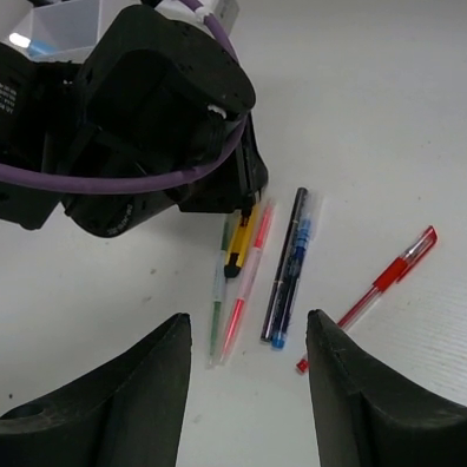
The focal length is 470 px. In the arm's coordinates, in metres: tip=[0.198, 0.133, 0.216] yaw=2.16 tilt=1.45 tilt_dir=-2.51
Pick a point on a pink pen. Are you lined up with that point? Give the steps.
Pink pen: pixel (254, 260)
Going straight down, the gripper lands at: (347, 442)
Gap right in the picture ≈ -0.064 m
Gap up in the picture ≈ 0.150 m
Picture right, in the arm's axes = (cos(yaw), sin(yaw)) = (cos(2.16), sin(2.16)) = (-0.556, 0.831)
Picture up, in the arm's axes = (-sin(yaw), cos(yaw)) = (-0.831, -0.556)
Move = gap right · picture right + gap up · picture up = -0.064 · (-0.556, 0.831) + 0.150 · (-0.831, -0.556) = (-0.089, -0.137) m
Target = tip + move = (0.198, 0.133) + (-0.089, -0.137) = (0.109, -0.004) m
Distance to move = √((-0.089)² + (-0.137)²) = 0.163 m
Lined up (within 0.02 m)? 0.163 ≥ 0.02, so no
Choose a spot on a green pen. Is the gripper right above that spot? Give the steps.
Green pen: pixel (219, 281)
Going straight down, the gripper lands at: (347, 442)
Gap right in the picture ≈ -0.095 m
Gap up in the picture ≈ 0.135 m
Picture right, in the arm's axes = (cos(yaw), sin(yaw)) = (cos(2.16), sin(2.16)) = (-0.556, 0.831)
Picture up, in the arm's axes = (-sin(yaw), cos(yaw)) = (-0.831, -0.556)
Move = gap right · picture right + gap up · picture up = -0.095 · (-0.556, 0.831) + 0.135 · (-0.831, -0.556) = (-0.059, -0.154) m
Target = tip + move = (0.198, 0.133) + (-0.059, -0.154) = (0.139, -0.021) m
Distance to move = √((-0.059)² + (-0.154)²) = 0.165 m
Lined up (within 0.02 m)? 0.165 ≥ 0.02, so no
